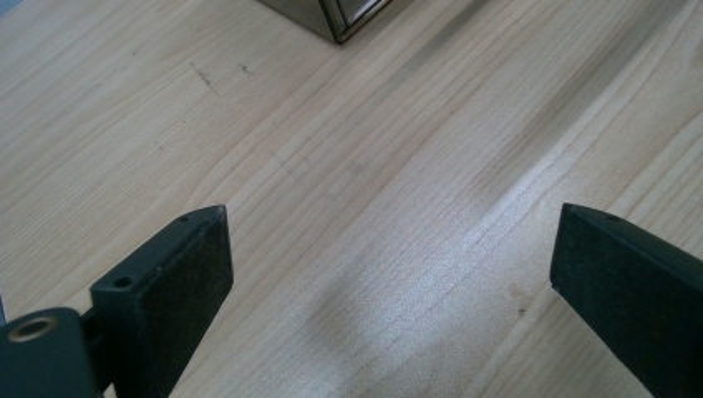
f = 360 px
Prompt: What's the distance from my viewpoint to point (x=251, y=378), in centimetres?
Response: About 12.7 cm.

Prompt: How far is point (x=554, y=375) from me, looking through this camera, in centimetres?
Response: About 10.3 cm.

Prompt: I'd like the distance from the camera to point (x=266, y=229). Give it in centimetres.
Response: About 15.1 cm.

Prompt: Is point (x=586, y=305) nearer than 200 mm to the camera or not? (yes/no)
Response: Yes.

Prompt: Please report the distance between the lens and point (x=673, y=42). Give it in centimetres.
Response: About 13.6 cm.

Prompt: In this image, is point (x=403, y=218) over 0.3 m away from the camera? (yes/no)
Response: No.

